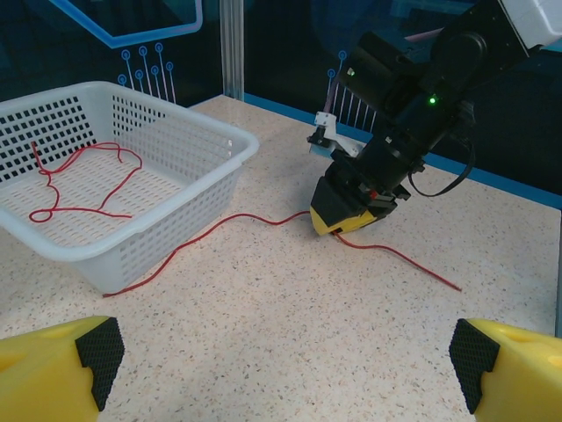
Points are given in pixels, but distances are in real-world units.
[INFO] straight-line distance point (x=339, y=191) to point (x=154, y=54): 50 centimeters
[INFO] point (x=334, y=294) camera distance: 37 centimeters
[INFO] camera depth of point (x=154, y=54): 65 centimeters
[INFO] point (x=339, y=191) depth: 38 centimeters
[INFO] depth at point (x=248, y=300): 36 centimeters
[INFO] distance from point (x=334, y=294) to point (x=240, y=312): 10 centimeters
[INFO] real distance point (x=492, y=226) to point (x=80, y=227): 55 centimeters
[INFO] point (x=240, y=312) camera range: 35 centimeters
